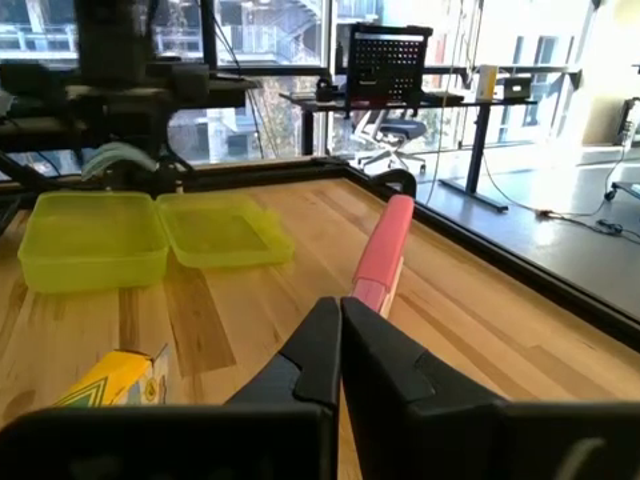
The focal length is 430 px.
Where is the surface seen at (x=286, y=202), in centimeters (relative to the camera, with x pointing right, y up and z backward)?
(-5.5, 6.1, -69.7)

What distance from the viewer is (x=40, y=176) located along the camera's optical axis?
62.5 centimetres

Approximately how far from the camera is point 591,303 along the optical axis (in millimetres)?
420

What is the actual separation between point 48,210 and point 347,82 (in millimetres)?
2014

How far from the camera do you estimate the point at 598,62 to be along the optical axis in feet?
13.338

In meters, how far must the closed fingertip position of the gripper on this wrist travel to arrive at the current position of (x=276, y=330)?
0.282

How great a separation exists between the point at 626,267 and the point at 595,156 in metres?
2.413

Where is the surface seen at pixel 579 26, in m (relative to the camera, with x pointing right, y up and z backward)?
(2.329, 1.928, -3.977)

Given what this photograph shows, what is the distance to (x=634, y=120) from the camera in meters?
4.246

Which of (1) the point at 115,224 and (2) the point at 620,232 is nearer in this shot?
(1) the point at 115,224

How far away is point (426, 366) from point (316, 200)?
637mm

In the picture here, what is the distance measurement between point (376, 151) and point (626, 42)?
2462 mm

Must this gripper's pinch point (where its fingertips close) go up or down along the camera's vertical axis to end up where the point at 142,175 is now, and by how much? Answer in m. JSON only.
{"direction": "up", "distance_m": 0.123}

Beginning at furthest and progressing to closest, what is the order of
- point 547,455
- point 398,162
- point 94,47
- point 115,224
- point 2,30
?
point 398,162 → point 2,30 → point 115,224 → point 94,47 → point 547,455

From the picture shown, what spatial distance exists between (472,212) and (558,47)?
2118 mm

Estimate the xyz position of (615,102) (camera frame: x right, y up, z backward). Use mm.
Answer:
(2833, 1327, -4257)

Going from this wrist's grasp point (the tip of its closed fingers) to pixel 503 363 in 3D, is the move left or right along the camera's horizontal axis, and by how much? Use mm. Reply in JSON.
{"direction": "right", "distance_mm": 143}

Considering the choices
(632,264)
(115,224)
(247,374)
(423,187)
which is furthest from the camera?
(423,187)

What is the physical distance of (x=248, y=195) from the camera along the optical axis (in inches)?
28.40

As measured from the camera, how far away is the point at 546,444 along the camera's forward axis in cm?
3.6

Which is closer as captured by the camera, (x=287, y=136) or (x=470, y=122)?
(x=287, y=136)

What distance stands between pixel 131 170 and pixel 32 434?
2.338ft

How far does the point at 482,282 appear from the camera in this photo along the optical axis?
48.1cm

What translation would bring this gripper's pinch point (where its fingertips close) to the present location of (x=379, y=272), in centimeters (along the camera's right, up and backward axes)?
(4.5, -0.9, -26.9)

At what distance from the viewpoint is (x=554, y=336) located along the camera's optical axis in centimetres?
39.4

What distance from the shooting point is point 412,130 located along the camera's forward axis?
365.3 centimetres

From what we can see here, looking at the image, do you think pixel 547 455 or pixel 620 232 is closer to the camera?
pixel 547 455
